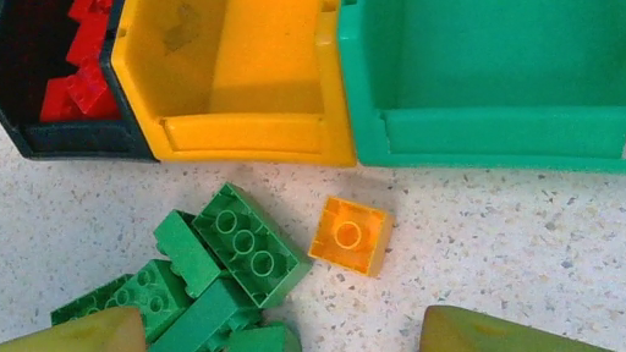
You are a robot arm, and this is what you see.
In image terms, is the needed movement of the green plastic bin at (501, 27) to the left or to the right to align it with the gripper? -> left
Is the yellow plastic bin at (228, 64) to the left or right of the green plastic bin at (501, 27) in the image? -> left
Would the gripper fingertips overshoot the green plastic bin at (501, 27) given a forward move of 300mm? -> yes
